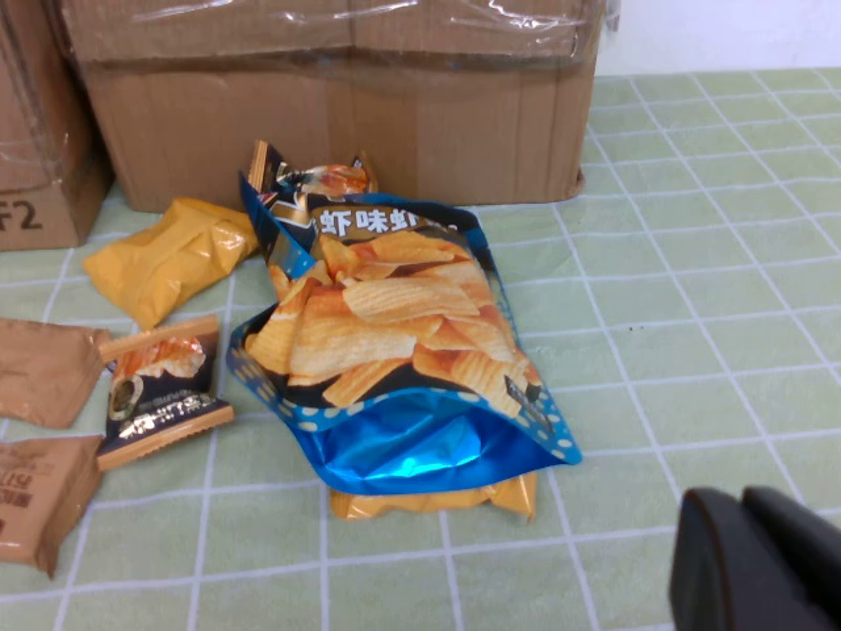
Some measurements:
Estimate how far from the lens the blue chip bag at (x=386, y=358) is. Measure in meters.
0.289 m
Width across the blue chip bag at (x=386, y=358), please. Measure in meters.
0.121 m
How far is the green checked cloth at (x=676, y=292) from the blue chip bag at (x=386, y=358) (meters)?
0.210 m
